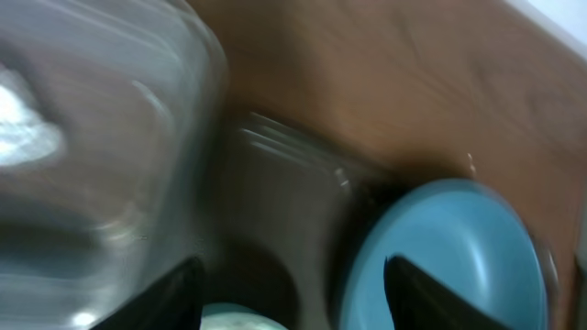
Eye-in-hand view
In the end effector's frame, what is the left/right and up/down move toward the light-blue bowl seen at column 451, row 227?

14.8cm right / 10.4cm down

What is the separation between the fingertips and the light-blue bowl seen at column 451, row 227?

23.9cm

